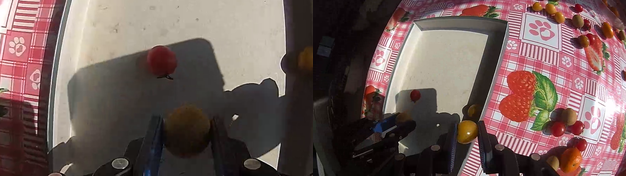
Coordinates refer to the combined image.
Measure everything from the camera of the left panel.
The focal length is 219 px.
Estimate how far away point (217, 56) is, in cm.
17.2
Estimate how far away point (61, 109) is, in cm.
14.2
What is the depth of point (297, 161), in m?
0.16
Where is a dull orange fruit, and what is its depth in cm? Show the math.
Position in the image: (187, 131)
Edge pixels: (186, 157), (188, 105)
Size in the image = √((188 − 186)² + (157 − 105)²) = 52 px
True size ≈ 2.8 cm
Distance from the camera = focal length × true size / size in the image = 219 × 2.8 / 52 = 11.8 cm
